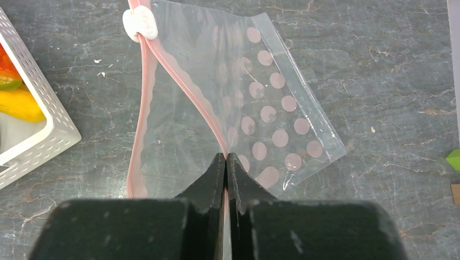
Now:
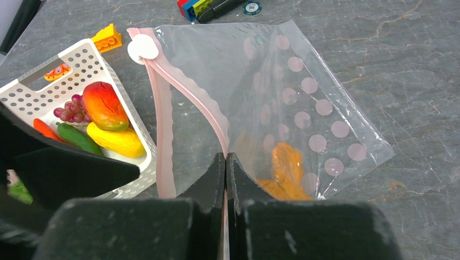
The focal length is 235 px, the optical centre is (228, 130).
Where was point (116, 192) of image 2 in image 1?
[6, 165]
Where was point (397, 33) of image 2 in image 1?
[325, 10]
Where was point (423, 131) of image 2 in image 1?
[333, 107]
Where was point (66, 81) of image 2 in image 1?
out of view
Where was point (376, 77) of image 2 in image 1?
[301, 52]
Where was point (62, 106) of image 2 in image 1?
out of view
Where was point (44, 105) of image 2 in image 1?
out of view
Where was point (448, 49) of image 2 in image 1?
[362, 33]
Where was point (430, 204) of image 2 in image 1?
[328, 170]
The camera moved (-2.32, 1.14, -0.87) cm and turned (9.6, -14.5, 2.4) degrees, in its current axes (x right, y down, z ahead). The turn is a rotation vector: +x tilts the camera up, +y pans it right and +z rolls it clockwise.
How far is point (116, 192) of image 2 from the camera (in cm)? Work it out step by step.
In image 1: (6, 165)
Lens distortion: small
Corrected for the turn = (6, 165) rotated by (-9.6, 14.5, -2.4) degrees = (95, 204)
Shift in x = 95 - 116 = -21 px
Pixels from centre = 95 - 228 = -133 px
Depth = (focal length * move right - pixels from centre * move ahead) / shift = (235 * (-2.32) - (-133) * (-0.87)) / (-21) = (-545.2 - 115.71) / (-21) = -660.91 / (-21) = 31.5 cm
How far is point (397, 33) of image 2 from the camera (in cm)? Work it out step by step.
In image 1: (325, 10)
Lens distortion: small
Corrected for the turn = (325, 10) rotated by (-9.6, 14.5, -2.4) degrees = (388, 38)
Shift in x = 388 - 397 = -9 px, too small to triangulate
Depth by eye ≈ 40.9 cm
